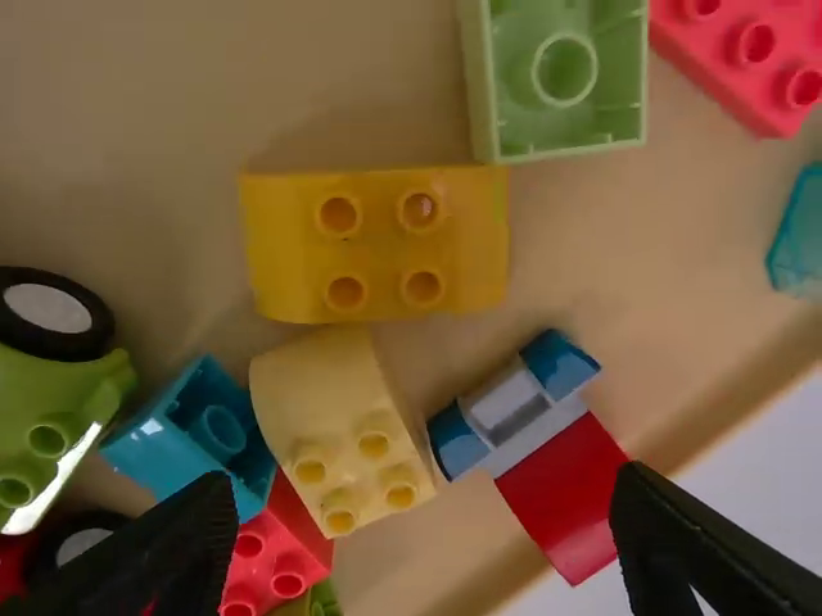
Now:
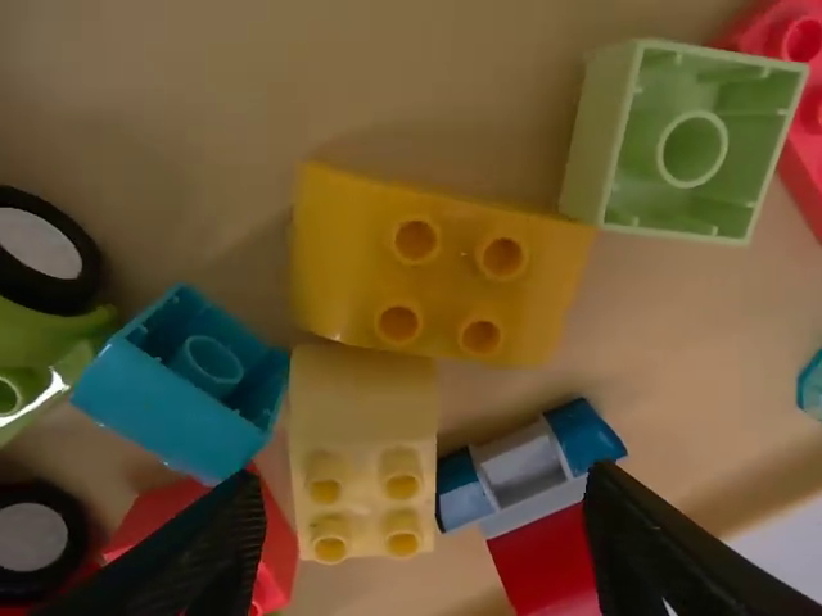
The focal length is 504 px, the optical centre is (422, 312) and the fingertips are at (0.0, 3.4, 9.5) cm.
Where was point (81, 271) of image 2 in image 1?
[91, 323]
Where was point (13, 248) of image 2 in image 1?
[32, 317]
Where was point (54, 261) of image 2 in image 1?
[68, 319]
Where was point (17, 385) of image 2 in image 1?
[61, 429]
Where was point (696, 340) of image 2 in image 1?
[649, 247]
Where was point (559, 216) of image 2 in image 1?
[470, 162]
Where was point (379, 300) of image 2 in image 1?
[323, 277]
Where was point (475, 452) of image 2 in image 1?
[463, 402]
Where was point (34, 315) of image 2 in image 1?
[61, 366]
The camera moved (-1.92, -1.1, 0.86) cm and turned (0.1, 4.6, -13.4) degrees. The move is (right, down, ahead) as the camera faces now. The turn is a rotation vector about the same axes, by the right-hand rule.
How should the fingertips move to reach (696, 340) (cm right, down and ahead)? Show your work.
Same point in image 1: (649, 247)
Lens distortion: small
Corrected for the turn = (649, 247) rotated by (-0.1, -4.6, 13.4) degrees = (611, 298)
Parallax in x = 611 - 696 = -85 px
Pixels from centre = 611 - 422 = 189 px
Depth = (focal length * move right - pixels from centre * move ahead) / parallax = (504 * (-1.92) - 189 * 0.86) / (-85) = (-967.68 - 162.54) / (-85) = -1130.22 / (-85) = 13.3 cm
Right of the camera = (x - centre x) * depth / focal length = (696 - 422) * 13.3 / 504 = 7.2 cm
Down from the camera = (y - centre y) * depth / focal length = (340 - 312) * 13.3 / 504 = 0.7 cm
From the fingertips = (right, down, depth) - fingertips = (7.2, 0.7, 13.3) - (0.0, 3.4, 9.5) = (7.2, -2.7, 3.8) cm
Would closing now pinch that exact spot? no
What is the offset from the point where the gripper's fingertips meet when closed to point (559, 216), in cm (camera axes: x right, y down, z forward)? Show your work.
Same point in image 1: (470, 162)
Lens distortion: small
Corrected for the turn = (470, 162) rotated by (-0.1, -4.6, 13.4) degrees = (463, 174)
Parallax in x = 463 - 559 = -96 px
Pixels from centre = 463 - 422 = 41 px
Depth = (focal length * move right - pixels from centre * move ahead) / parallax = (504 * (-1.92) - 41 * 0.86) / (-96) = (-967.68 - 35.26) / (-96) = -1002.94 / (-96) = 10.4 cm
Right of the camera = (x - centre x) * depth / focal length = (559 - 422) * 10.4 / 504 = 2.8 cm
Down from the camera = (y - centre y) * depth / focal length = (216 - 312) * 10.4 / 504 = -2.0 cm
From the fingertips = (right, down, depth) - fingertips = (2.8, -2.0, 10.4) - (0.0, 3.4, 9.5) = (2.8, -5.4, 0.9) cm
Would closing now pinch that exact spot? no
